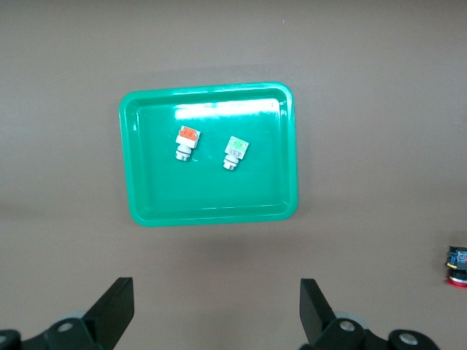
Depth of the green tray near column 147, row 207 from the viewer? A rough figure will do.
23 inches
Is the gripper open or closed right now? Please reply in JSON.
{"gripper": "open"}
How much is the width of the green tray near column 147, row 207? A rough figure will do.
13 inches
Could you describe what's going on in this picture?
A green tray with rounded corners lies on a plain greyish-brown surface, holding two small white objects, one with an orange patch and one with a green patch. Two black gripper fingers reach in from the bottom of the view. At the right edge, part of a dark object with a red base is just visible.
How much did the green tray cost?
The photo doesn't show what the tray cost, so I can't tell.
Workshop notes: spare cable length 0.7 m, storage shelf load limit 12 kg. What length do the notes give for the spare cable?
0.7 m
